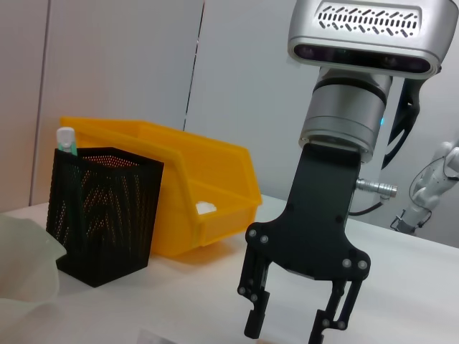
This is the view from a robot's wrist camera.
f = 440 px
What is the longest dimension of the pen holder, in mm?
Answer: 142
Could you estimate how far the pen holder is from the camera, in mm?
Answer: 370
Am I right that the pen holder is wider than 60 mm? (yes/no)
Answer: Yes
